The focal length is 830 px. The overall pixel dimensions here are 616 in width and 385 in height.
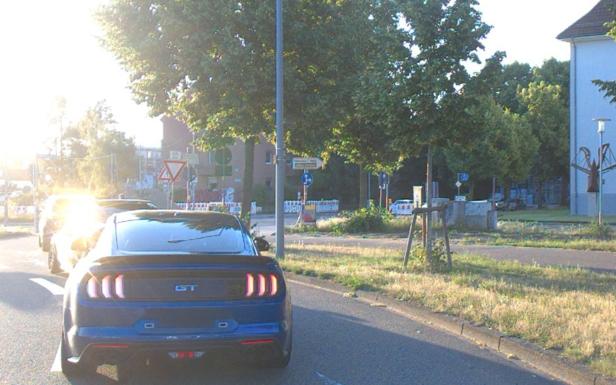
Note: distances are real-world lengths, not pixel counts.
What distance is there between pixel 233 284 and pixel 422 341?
3533mm

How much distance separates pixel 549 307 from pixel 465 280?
3.00 metres

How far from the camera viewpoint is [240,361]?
646 cm

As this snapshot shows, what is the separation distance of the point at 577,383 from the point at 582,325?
8.71 feet

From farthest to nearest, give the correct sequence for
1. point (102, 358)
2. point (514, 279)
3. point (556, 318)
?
point (514, 279), point (556, 318), point (102, 358)

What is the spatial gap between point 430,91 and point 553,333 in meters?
7.29

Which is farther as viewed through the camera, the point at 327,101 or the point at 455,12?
the point at 327,101

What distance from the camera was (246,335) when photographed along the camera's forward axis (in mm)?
6496

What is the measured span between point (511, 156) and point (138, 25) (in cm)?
5404

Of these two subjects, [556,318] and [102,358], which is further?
[556,318]

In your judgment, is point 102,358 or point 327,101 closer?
point 102,358

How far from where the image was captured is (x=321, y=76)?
25.6 metres

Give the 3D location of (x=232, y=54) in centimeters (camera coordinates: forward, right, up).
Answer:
(2075, -185, 324)

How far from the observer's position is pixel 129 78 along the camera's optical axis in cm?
2454

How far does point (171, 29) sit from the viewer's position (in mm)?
21183

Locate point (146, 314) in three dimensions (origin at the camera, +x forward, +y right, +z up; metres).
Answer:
(6.40, -1.21, -0.87)

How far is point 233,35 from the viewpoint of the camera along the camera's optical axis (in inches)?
844

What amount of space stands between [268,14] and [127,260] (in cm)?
1484

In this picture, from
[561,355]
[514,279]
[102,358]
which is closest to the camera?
[102,358]

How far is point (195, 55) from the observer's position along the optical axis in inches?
849

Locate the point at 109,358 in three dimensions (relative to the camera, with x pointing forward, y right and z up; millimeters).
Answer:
(6370, -1476, -1178)

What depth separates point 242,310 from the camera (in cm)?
649

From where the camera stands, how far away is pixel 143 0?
21859mm
